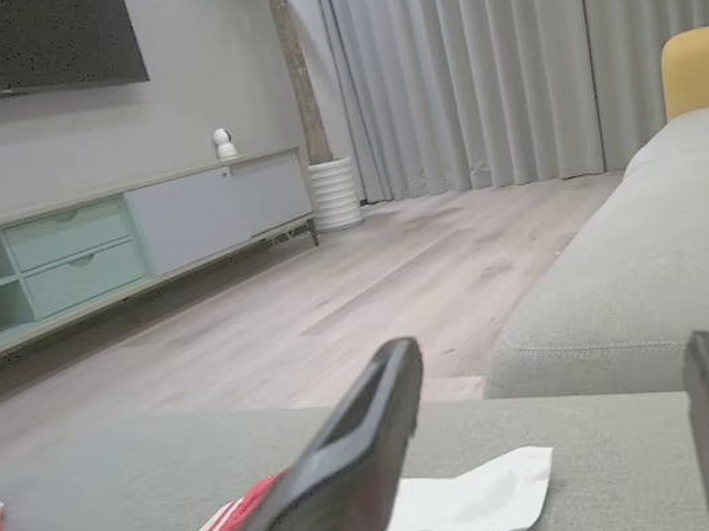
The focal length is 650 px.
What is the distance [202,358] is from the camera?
2.14 meters

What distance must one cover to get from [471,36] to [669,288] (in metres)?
3.54

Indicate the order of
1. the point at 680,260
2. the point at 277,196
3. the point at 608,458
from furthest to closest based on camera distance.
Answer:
1. the point at 277,196
2. the point at 680,260
3. the point at 608,458

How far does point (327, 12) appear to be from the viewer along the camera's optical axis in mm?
4306

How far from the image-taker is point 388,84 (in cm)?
425.3

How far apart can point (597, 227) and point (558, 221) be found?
1.76 m

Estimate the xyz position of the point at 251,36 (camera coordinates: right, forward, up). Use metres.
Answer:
(-0.514, 3.796, 1.207)

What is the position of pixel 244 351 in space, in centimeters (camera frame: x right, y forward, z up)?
(-31.0, 207.5, -25.6)

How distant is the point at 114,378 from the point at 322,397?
2.842 ft

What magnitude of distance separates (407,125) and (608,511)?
4104 mm

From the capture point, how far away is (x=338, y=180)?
12.404 feet

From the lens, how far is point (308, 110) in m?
3.87

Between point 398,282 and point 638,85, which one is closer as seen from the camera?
point 398,282

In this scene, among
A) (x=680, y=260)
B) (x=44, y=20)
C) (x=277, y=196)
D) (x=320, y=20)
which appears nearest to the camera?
(x=680, y=260)

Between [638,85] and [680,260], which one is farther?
[638,85]

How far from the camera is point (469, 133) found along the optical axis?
4083 mm

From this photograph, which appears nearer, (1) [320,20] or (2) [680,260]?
(2) [680,260]

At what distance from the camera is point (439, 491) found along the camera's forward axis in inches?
14.37

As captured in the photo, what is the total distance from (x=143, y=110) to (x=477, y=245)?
5.132ft

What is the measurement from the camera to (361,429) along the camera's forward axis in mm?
91

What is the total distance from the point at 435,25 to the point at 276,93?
100.8 centimetres

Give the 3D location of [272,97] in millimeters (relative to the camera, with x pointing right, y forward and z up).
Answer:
(-421, 3895, 918)

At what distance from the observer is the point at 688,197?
39.26 inches
